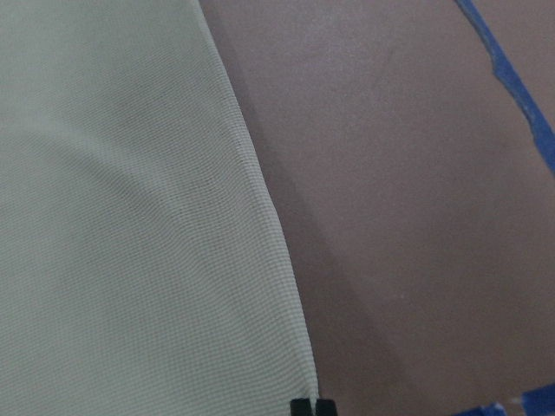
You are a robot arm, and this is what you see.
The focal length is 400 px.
How far is point (519, 142) from where the picture was taken? Answer: 188 millimetres
How far is point (521, 367) from where the picture was taken? Answer: 164 millimetres
How far is point (289, 58) from where the picture was taken? Answer: 228 millimetres
How far is point (220, 160) from where the picture was taken? Answer: 215 millimetres
How far is point (63, 178) from where the picture was taken? Answer: 238 millimetres
How far is point (186, 362) from where the picture was taken? Answer: 194 millimetres
quick q: point (355, 361) under 120 millimetres from the cam? (yes/no) Answer: No
What's the distance between point (186, 362) and point (63, 178)? Answer: 131 millimetres
